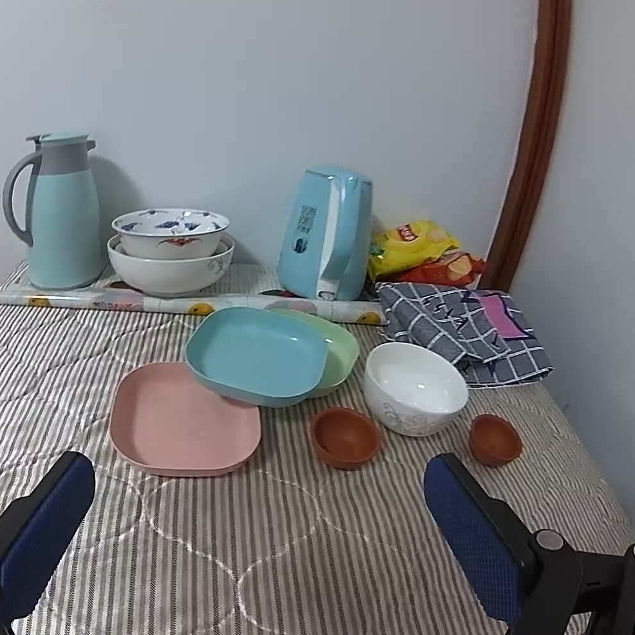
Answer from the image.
Input: Looking at the picture, what's the actual width of the blue kettle @ [322, 263]? Report lengths in cm.
Output: 12.8
Input: Checking: how far is the patterned sheet @ [290, 591] from my camera right now? Report lengths in cm.
Output: 26.0
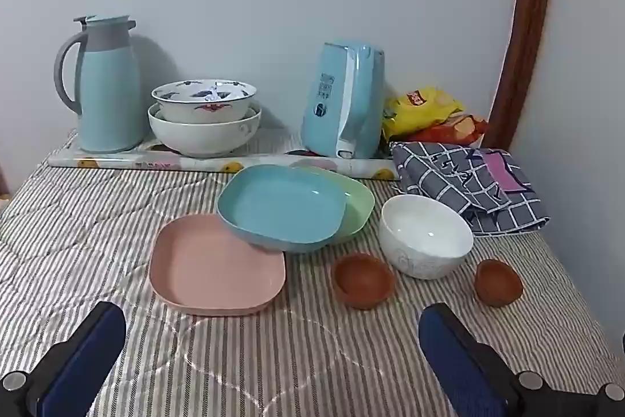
Input: Checking: how far is the white bowl @ [426, 240] from my camera right now? Report lengths in cm.
Output: 42.6
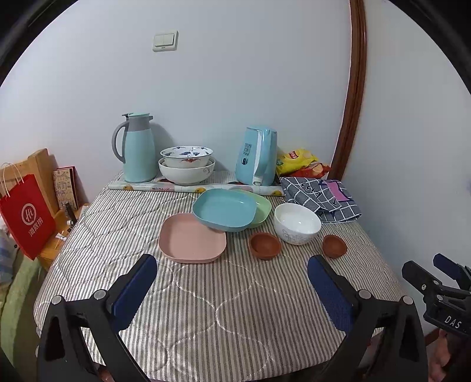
Input: Checking: how far is the blue kettle @ [255, 166] from my camera right now? Report lengths in cm.
Output: 56.9
